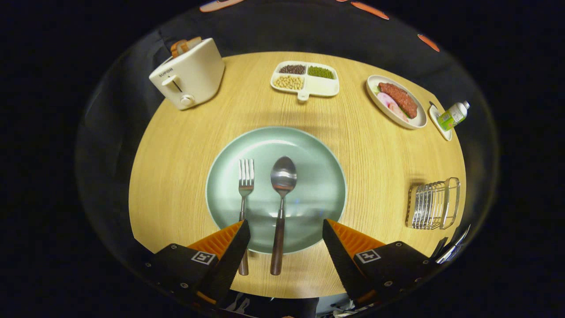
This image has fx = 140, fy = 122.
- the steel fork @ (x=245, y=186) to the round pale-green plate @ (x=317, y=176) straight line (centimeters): 11.4
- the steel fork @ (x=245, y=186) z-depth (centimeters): 21.8
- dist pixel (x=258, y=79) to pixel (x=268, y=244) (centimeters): 42.2
